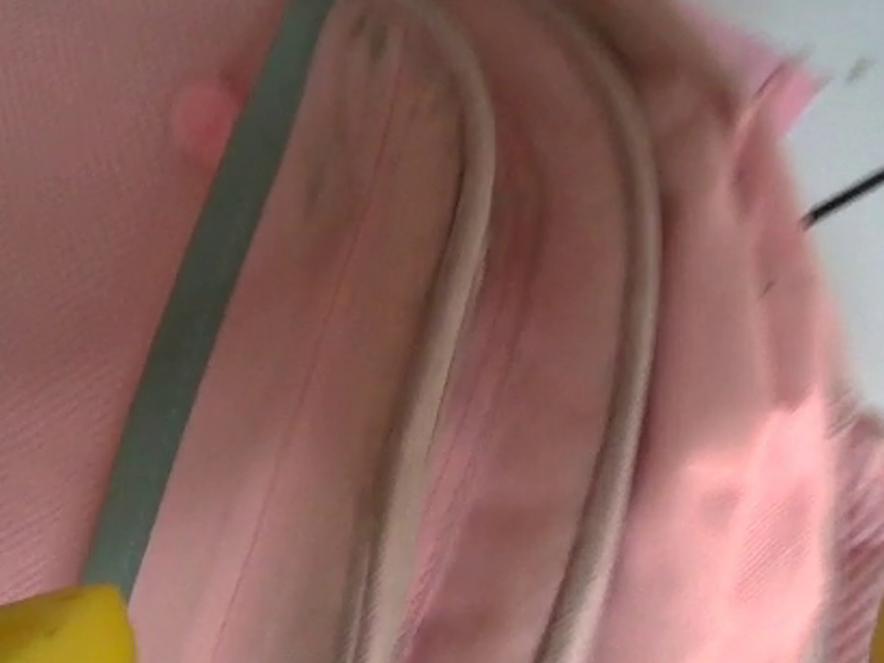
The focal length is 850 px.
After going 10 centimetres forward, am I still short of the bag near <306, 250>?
No.

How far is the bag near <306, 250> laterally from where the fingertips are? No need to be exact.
3 centimetres to the left, roughly.

